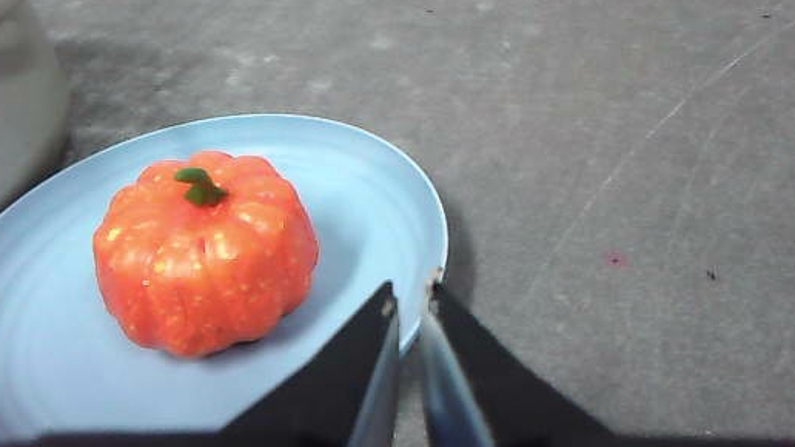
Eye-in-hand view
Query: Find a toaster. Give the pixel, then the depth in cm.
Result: toaster not visible
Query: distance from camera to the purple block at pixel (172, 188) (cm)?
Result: not in frame
